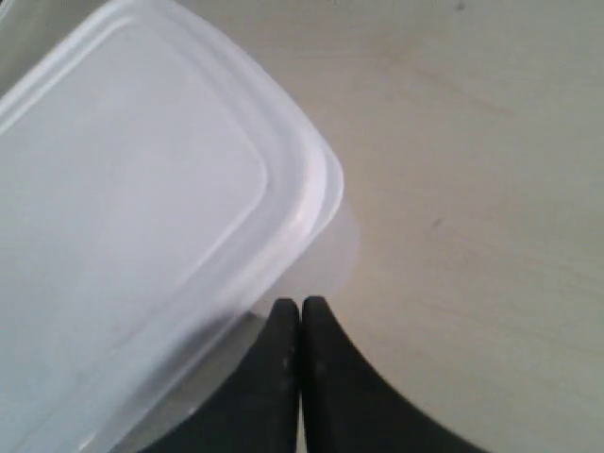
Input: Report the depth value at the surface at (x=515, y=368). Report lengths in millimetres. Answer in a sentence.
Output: The surface at (x=515, y=368) appears at a camera distance of 145 mm.
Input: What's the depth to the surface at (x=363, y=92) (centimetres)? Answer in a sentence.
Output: In camera coordinates, the surface at (x=363, y=92) has a depth of 21.3 cm.
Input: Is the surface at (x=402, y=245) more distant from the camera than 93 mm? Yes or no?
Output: yes
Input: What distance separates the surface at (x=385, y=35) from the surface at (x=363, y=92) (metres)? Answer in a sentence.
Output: In the real scene, the surface at (x=385, y=35) and the surface at (x=363, y=92) are separated by 0.032 m, point to point.
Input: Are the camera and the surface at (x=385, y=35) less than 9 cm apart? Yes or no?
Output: no
